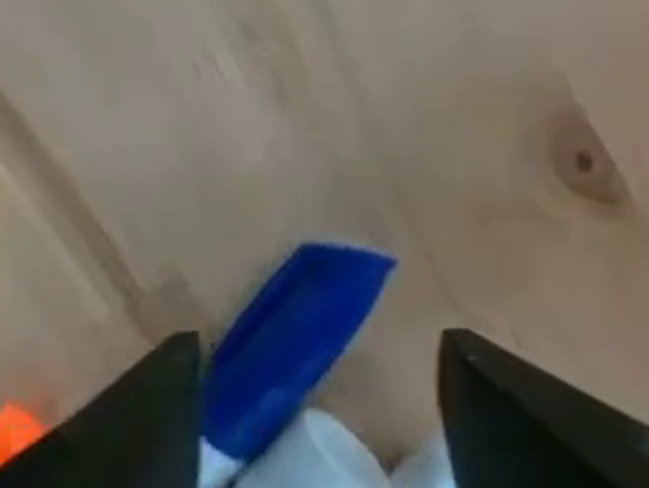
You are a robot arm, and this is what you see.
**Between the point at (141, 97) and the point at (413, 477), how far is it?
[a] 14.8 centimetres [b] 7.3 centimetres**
b

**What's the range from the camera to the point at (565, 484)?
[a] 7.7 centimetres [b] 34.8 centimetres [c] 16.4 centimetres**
a

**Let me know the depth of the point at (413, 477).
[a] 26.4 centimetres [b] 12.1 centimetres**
b

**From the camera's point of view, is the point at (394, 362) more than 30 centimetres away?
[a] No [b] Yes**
a

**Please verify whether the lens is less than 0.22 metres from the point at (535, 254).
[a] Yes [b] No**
a

